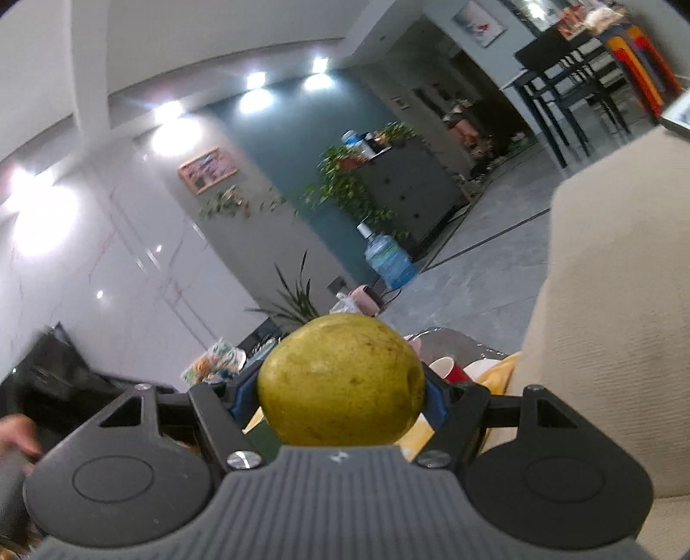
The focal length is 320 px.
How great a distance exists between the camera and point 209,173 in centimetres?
235.0

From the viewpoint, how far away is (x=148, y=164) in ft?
6.852

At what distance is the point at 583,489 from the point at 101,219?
100.73 inches

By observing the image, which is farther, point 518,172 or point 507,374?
point 518,172

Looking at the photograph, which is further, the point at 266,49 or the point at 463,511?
the point at 266,49

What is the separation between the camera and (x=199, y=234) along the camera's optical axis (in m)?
2.180

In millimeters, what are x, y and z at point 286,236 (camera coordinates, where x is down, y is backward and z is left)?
(-410, -2523, 427)

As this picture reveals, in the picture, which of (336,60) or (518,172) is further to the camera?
(336,60)

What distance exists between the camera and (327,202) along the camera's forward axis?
2.775 meters

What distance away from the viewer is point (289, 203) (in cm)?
260.1

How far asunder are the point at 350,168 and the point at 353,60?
204.5 cm

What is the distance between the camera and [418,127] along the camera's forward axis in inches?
150.49

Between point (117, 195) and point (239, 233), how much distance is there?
1.030 m

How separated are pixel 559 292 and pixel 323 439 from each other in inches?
8.29

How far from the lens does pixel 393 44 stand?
3.527 metres

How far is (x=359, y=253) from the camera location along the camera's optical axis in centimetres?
279.5

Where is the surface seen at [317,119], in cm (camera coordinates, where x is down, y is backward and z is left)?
(-173.8, -301.2, 23.2)

